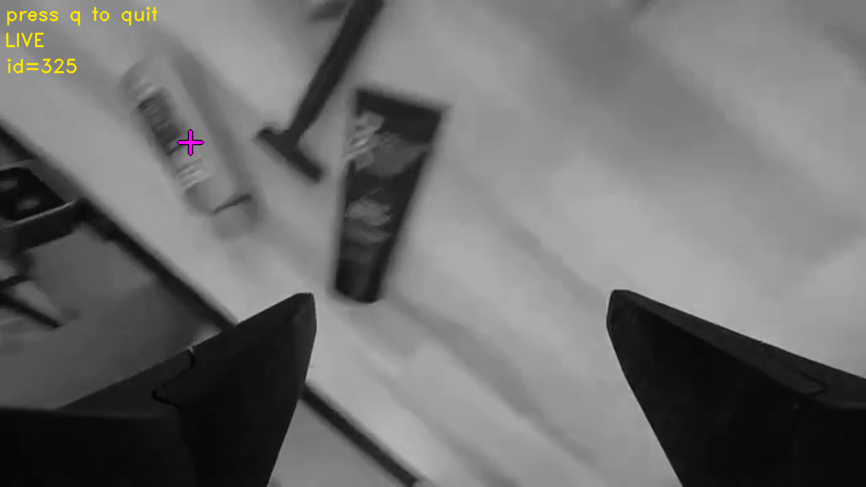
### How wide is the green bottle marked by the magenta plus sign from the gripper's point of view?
35 mm

